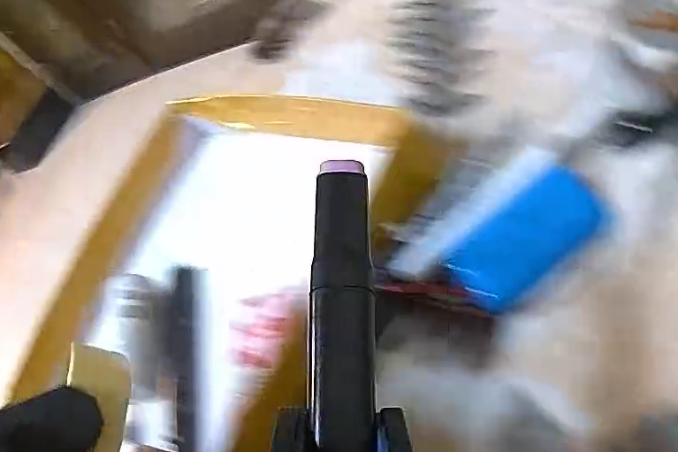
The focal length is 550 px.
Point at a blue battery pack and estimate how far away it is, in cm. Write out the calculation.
Pixel: (551, 215)
Edge pixels: (499, 207), (552, 269)
Span in the image = sqrt((552 - 499)^2 + (269 - 207)^2) = 82 px
Actual span ≈ 3.5 cm
Distance = focal length * actual span / span in the image = 550 * 3.5 / 82 = 23.5 cm
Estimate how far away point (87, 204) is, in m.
1.762
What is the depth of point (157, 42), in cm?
182.1
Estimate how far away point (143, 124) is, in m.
1.811
